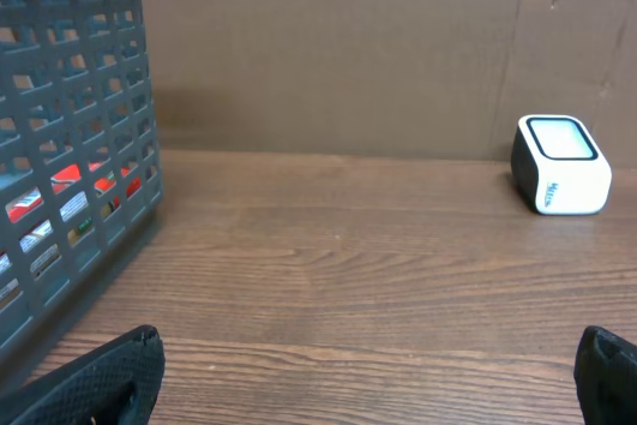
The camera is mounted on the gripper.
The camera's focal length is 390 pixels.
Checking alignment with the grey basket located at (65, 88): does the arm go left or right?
left

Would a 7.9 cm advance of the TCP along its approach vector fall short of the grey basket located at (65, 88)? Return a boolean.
true

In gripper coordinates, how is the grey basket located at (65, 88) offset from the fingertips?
19.9 cm left, 3.2 cm up and 19.6 cm forward

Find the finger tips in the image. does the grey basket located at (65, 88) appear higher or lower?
higher

